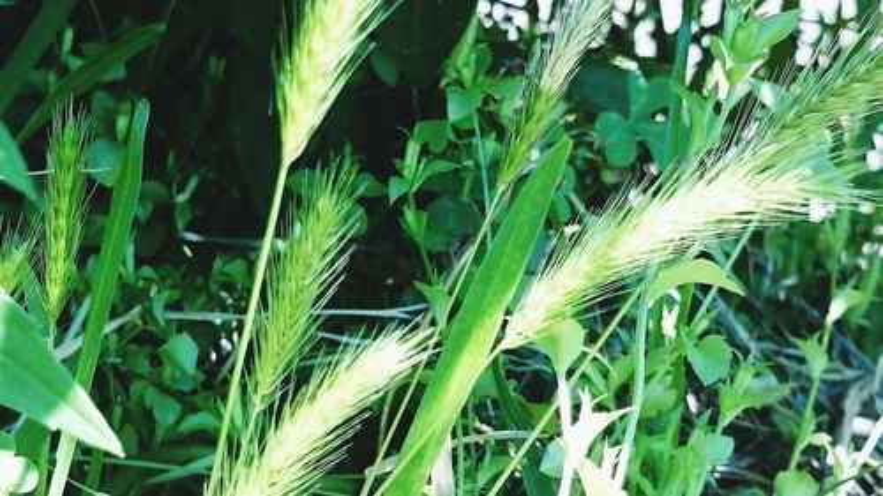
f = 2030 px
<question>What's the depth of the plant stem at (248,325) in this frame?
(A) 22 inches
(B) 44 inches</question>
<answer>A</answer>
<question>Does the curved blade of grass at (477,327) fit in 1.2 inches of space side to side?
(A) Yes
(B) No</question>
<answer>A</answer>
<question>How far is the plant stem at (248,325) to the long narrow leaf at (106,274)?
(A) 4 inches
(B) 5 inches</question>
<answer>A</answer>
<question>How long is the grass seed head at (64,203) at its longest point? A rough figure will do.</question>
<answer>3 inches</answer>
<question>So how far away from us is the long narrow leaf at (106,274) in this picture?
(A) 49 inches
(B) 25 inches
(C) 13 inches</question>
<answer>B</answer>
